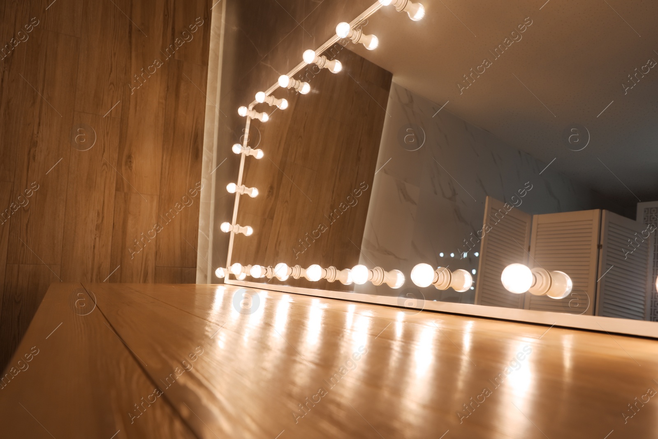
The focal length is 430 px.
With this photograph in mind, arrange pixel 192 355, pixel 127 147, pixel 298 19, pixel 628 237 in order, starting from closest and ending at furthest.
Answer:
pixel 192 355 → pixel 628 237 → pixel 298 19 → pixel 127 147

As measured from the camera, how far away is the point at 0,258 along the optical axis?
1.93 meters

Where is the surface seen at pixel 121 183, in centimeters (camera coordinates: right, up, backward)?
(-107, 18, -221)

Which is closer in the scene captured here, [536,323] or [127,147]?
[536,323]

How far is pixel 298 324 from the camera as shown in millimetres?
510

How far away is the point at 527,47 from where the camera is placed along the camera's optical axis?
0.76 m

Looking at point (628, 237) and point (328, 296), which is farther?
point (328, 296)

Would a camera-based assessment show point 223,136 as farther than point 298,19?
Yes

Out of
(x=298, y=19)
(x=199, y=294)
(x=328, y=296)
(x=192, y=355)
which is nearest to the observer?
(x=192, y=355)

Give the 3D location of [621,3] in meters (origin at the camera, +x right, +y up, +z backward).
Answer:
(0.42, 0.31, -0.62)

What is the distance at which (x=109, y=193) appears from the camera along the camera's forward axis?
2.17 meters

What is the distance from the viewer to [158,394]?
0.21 m

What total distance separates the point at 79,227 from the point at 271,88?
1.15 m

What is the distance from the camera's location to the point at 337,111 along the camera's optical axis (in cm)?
148

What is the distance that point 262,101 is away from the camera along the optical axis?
6.59ft

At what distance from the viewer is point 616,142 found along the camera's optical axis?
1.88 ft

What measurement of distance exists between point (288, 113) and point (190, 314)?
4.81ft

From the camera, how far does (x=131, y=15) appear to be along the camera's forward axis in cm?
225

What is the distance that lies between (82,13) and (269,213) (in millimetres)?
1397

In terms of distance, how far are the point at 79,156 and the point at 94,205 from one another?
0.80 feet

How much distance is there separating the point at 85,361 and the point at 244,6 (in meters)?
2.47

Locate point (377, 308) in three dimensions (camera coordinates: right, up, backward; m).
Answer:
(0.10, -0.18, -0.89)

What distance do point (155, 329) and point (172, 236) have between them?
203 centimetres
